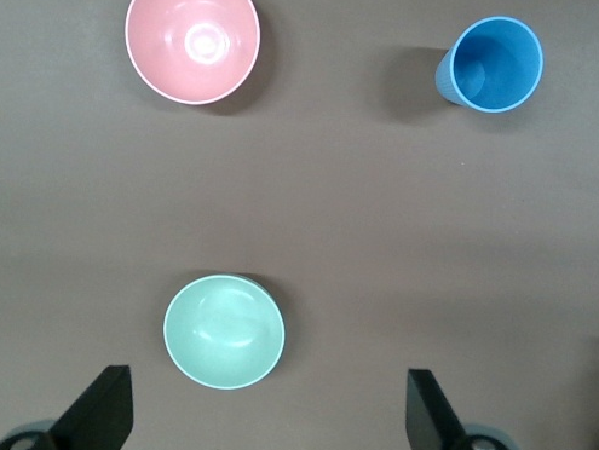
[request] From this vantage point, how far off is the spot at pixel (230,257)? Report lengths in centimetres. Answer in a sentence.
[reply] Measured from the camera, the spot at pixel (230,257) is 56.4 centimetres away.
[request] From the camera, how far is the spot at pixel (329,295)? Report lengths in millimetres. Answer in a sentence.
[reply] In camera coordinates, the spot at pixel (329,295) has a depth of 569 millimetres.
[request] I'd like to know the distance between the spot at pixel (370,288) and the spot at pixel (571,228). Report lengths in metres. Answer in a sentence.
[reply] The 3D distance between the spot at pixel (370,288) and the spot at pixel (571,228) comes to 0.245 metres.
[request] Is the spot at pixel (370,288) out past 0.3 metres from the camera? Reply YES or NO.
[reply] YES.
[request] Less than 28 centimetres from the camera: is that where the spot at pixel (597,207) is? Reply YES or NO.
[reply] NO.
